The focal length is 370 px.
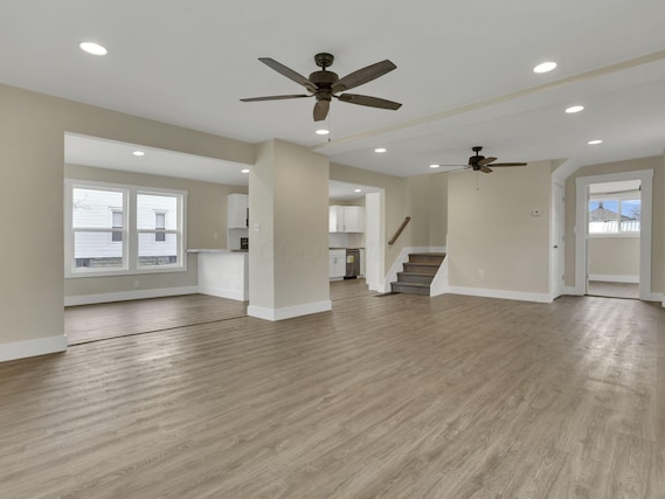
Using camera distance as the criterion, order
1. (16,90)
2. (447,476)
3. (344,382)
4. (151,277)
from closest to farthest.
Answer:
(447,476) → (344,382) → (16,90) → (151,277)

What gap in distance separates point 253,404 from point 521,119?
4.20 m

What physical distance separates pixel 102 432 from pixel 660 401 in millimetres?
3586

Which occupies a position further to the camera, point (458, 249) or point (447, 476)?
point (458, 249)

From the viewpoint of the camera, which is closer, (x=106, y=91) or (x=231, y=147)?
(x=106, y=91)

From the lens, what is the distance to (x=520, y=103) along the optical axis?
3.66 m

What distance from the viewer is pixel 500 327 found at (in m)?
4.69

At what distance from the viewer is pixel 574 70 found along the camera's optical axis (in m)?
3.10

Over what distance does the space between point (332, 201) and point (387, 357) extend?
8674 mm

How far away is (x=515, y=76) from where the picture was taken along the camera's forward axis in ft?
10.6

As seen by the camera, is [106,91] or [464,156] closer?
[106,91]

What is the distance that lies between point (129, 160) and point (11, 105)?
2864 millimetres

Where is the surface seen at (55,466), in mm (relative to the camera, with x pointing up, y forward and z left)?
(-1060, 1795, 1351)

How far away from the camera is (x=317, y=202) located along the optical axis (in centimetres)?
572

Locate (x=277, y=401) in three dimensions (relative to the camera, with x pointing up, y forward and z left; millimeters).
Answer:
(-1054, 2550, 381)

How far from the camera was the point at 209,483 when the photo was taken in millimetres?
1669

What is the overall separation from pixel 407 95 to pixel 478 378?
8.82ft

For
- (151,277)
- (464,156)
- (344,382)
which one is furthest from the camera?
(151,277)

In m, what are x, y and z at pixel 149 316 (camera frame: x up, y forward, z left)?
(-1.00, 5.53, 2.76)

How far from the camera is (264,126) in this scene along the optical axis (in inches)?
180

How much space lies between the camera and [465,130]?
15.3ft

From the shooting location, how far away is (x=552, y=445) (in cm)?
198

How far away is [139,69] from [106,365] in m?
2.59
